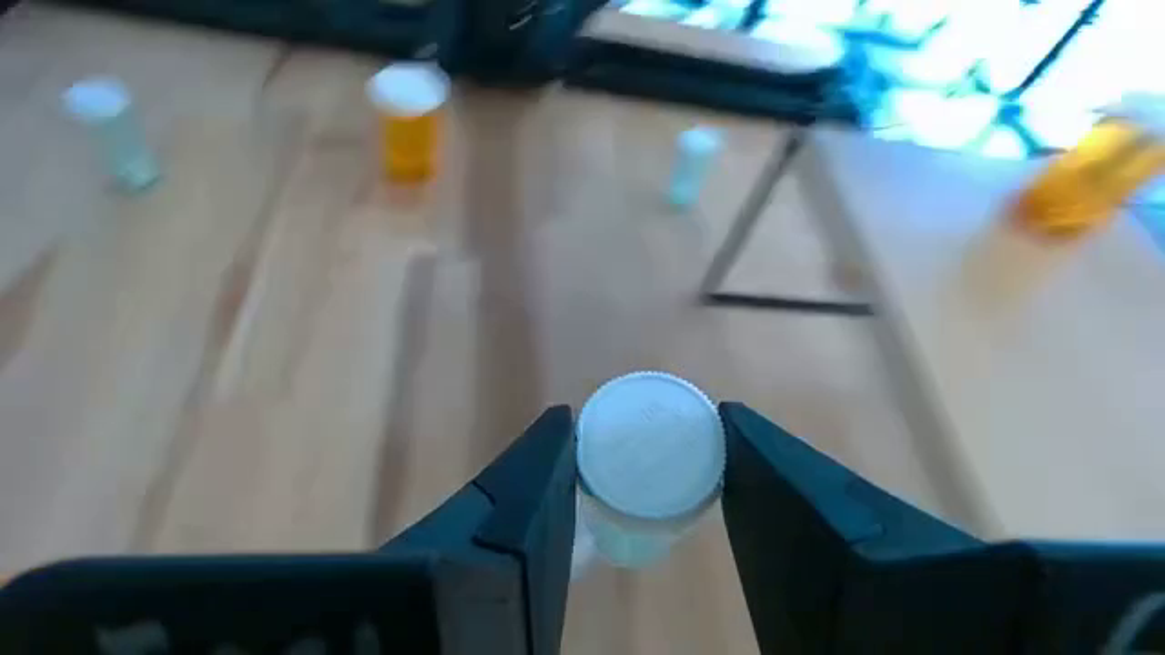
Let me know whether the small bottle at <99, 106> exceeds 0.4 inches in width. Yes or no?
yes
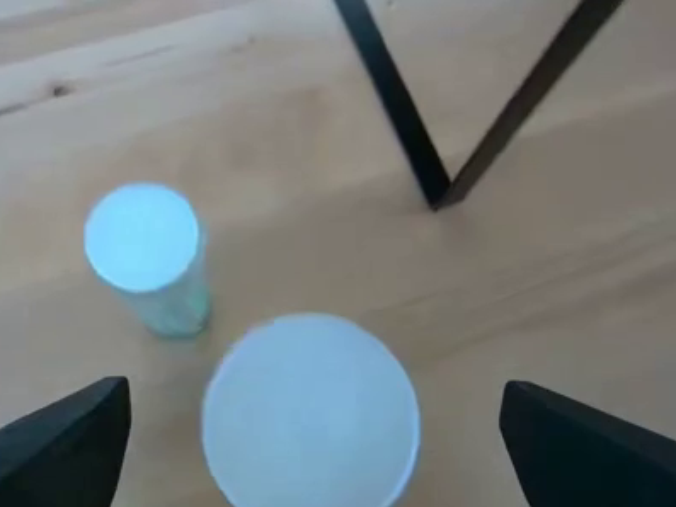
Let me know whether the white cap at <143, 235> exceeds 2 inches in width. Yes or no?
no
